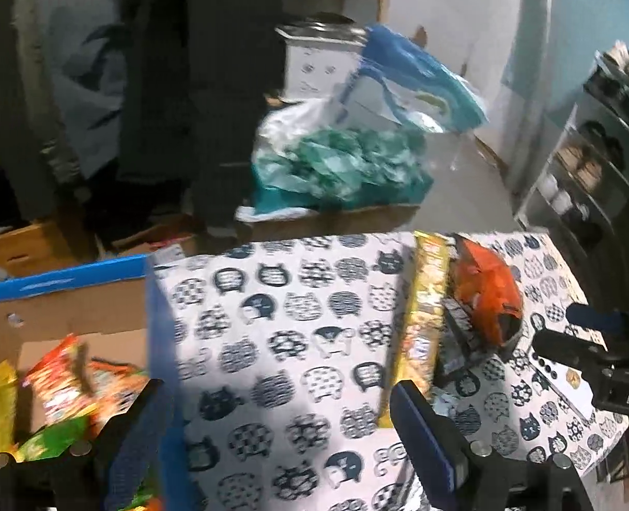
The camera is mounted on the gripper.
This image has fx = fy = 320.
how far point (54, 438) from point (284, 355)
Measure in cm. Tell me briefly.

approx 22.6 cm

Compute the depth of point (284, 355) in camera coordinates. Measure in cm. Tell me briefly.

The camera is 29.5 cm from point (284, 355).

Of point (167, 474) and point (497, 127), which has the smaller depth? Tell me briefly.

Point (167, 474), by the look of it.

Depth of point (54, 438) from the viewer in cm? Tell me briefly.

It's about 14.9 cm away.

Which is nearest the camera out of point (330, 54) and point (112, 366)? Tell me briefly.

Going with point (112, 366).

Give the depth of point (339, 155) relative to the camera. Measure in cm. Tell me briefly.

The depth is 47.3 cm.

